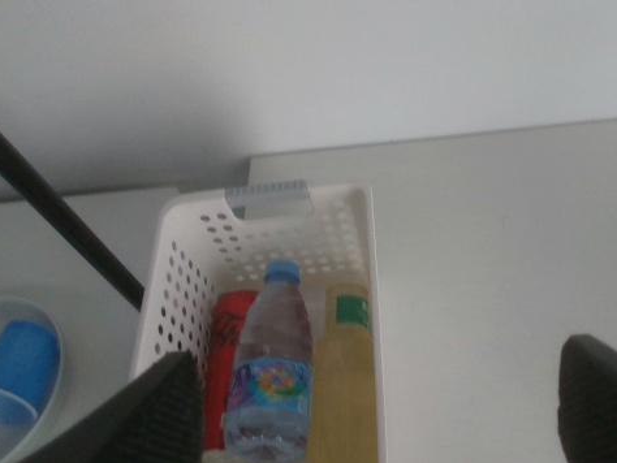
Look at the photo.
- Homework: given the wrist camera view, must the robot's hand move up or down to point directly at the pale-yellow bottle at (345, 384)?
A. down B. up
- A
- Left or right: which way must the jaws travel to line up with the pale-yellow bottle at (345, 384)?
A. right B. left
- B
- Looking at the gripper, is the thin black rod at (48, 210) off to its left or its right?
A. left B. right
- A
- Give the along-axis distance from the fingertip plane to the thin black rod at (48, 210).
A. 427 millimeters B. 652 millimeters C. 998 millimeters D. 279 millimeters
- D
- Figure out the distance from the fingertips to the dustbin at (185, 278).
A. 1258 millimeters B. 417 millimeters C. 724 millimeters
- B
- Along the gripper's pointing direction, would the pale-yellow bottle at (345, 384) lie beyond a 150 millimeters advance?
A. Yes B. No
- A
